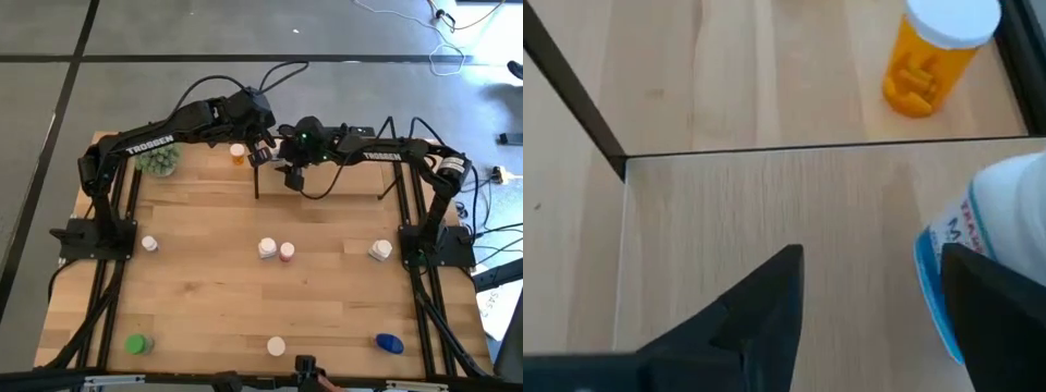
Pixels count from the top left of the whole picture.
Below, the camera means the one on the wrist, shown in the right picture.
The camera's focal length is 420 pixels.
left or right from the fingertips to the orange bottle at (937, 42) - Right
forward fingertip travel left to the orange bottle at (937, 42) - 11 cm
